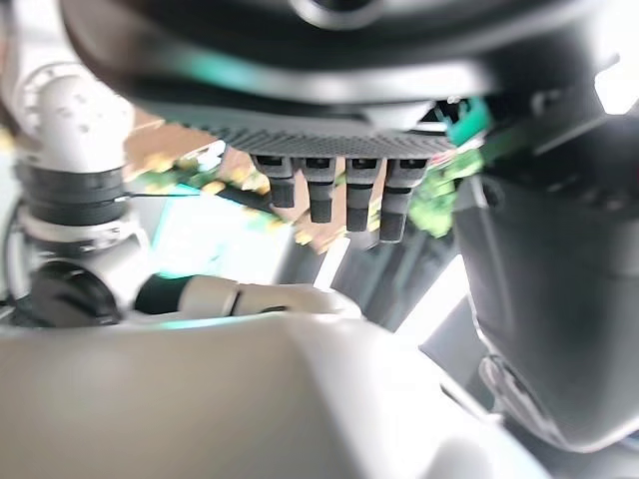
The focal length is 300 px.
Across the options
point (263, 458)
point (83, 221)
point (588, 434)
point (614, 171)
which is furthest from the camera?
point (83, 221)

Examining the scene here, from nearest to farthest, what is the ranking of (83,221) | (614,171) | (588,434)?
1. (614,171)
2. (588,434)
3. (83,221)

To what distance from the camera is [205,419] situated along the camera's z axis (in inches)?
4.09

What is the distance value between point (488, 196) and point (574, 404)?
0.175ft

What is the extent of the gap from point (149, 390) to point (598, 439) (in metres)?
0.136

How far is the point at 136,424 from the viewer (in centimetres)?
10.1

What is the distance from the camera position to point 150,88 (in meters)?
0.051

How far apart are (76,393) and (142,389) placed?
22mm

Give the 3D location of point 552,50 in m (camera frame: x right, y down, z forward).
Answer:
(0.032, -0.028, 0.043)

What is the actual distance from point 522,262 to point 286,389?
0.093 meters

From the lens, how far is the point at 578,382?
0.066m

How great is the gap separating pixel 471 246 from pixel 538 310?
0.065 feet

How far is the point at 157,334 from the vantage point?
0.136m

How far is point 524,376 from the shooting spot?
0.253 feet

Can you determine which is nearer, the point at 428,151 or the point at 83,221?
the point at 428,151

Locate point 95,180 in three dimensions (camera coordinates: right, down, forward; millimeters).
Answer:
(-191, -55, 244)

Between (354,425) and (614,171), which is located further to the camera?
(354,425)

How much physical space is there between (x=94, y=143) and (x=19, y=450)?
22.1cm

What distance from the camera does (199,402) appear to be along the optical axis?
0.108 meters

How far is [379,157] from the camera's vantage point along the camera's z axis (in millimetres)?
85

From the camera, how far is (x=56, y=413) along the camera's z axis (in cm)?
10.0

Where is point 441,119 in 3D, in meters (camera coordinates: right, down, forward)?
(0.022, -0.026, 0.060)

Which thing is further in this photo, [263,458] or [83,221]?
[83,221]
